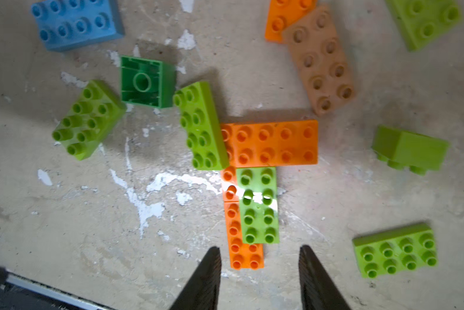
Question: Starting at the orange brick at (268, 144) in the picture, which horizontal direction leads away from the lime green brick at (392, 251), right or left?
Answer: Left.

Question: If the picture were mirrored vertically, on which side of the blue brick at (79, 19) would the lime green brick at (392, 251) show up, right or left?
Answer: Right.

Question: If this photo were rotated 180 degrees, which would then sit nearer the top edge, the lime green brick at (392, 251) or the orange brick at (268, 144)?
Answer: The lime green brick.

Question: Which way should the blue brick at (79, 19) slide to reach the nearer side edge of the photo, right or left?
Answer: Left.

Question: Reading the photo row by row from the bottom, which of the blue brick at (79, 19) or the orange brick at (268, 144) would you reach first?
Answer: The orange brick.

